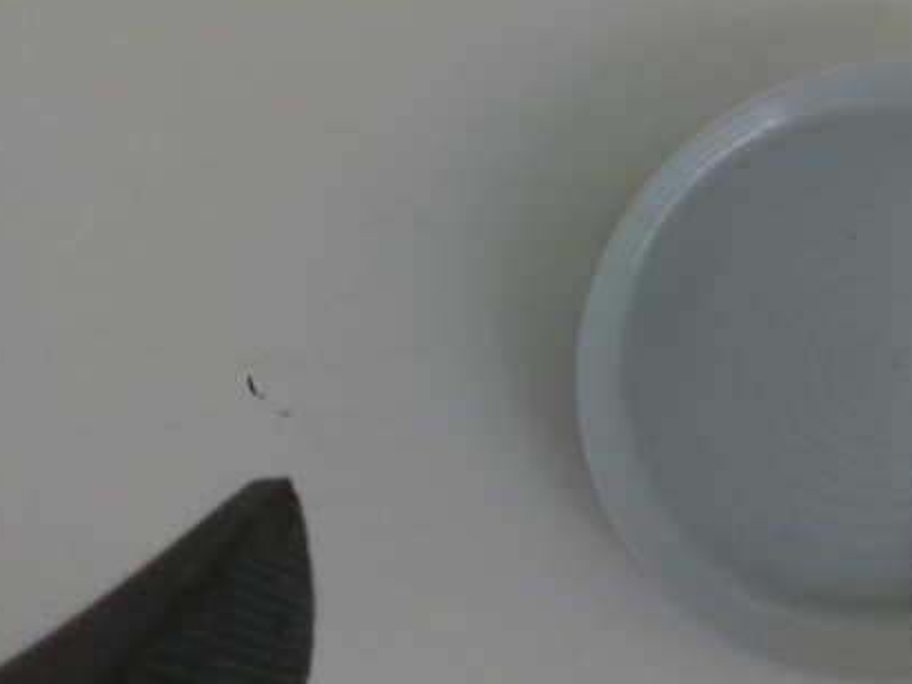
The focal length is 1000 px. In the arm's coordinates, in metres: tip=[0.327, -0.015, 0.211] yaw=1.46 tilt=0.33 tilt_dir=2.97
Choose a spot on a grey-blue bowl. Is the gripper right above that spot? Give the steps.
Grey-blue bowl: at (895, 365)
Spot straight below the gripper: (600, 355)
Gap right in the image ≈ 0.083 m
Gap up in the image ≈ -0.006 m
Image right, in the arm's axes = (cos(yaw), sin(yaw)) = (cos(1.46), sin(1.46)) = (0.111, 0.994)
Image up, in the arm's axes = (-sin(yaw), cos(yaw)) = (-0.994, 0.111)
Move = gap right * image right + gap up * image up = 0.083 * (0.111, 0.994) + (-0.006) * (-0.994, 0.111) = (0.015, 0.082) m
New position = tip + move = (0.327, -0.015) + (0.015, 0.082) = (0.342, 0.067) m
Distance to move = sqrt(0.015^2 + 0.082^2) = 0.083 m
Lined up (within 0.02 m)? 0.083 >= 0.02, so no
